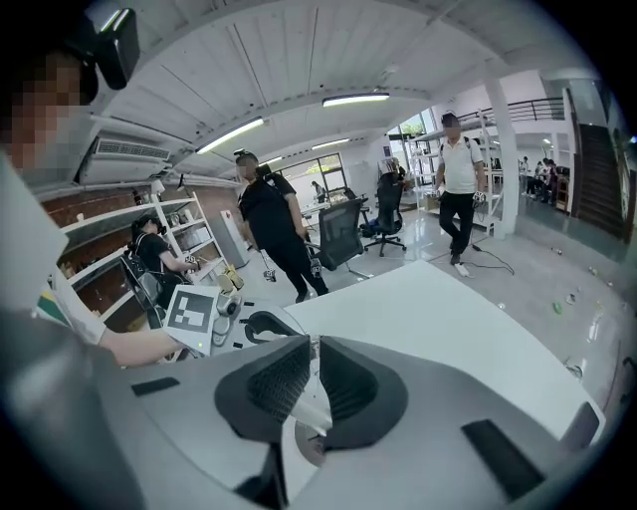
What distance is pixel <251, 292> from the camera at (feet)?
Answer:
Around 7.9 feet.
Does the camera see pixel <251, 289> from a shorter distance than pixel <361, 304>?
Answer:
Nope.
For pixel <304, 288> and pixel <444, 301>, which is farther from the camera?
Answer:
Pixel <304, 288> is more distant.
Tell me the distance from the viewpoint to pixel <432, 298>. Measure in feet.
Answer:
Around 1.4 feet.
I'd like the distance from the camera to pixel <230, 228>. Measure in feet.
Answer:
Approximately 10.7 feet.
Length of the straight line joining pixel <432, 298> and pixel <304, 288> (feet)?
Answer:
Around 5.1 feet, point to point.
